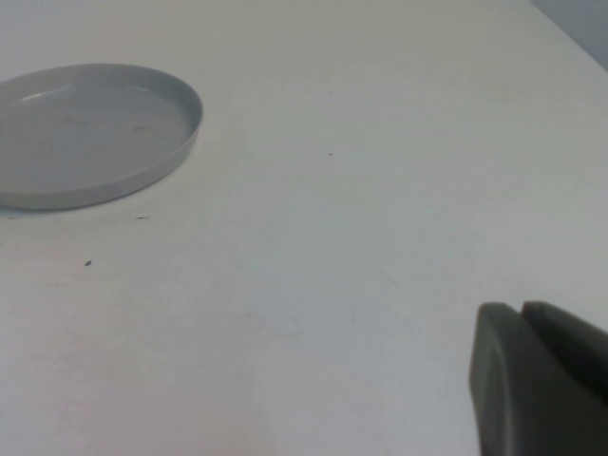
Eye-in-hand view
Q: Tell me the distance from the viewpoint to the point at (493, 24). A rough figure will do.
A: ~63 centimetres
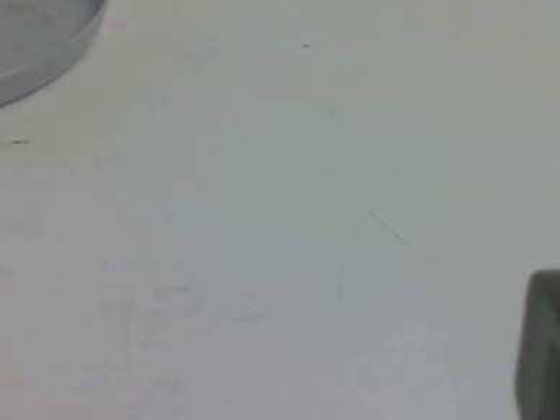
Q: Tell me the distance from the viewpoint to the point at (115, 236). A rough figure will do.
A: ~34 centimetres
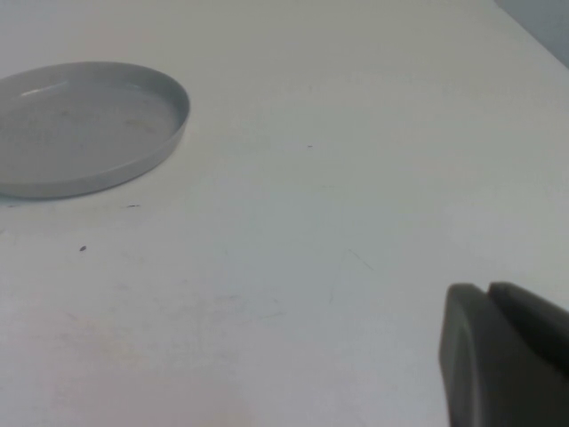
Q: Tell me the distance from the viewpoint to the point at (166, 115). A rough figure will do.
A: ~46 centimetres
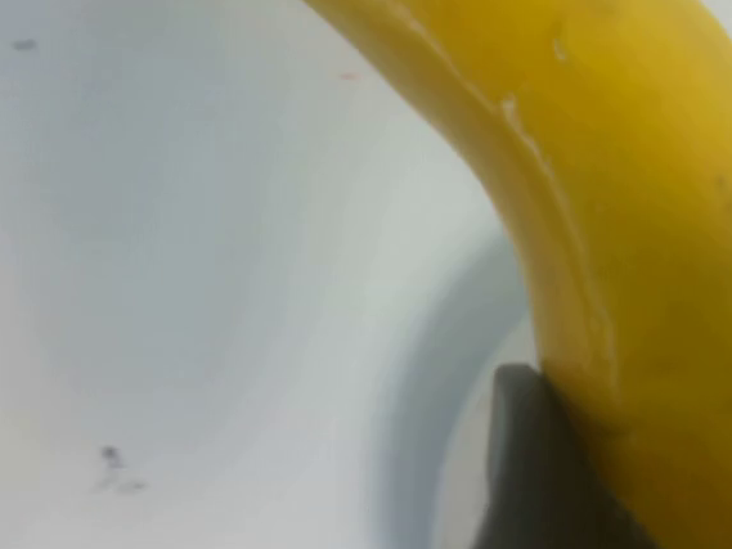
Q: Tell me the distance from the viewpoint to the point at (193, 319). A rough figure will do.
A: ~24 centimetres
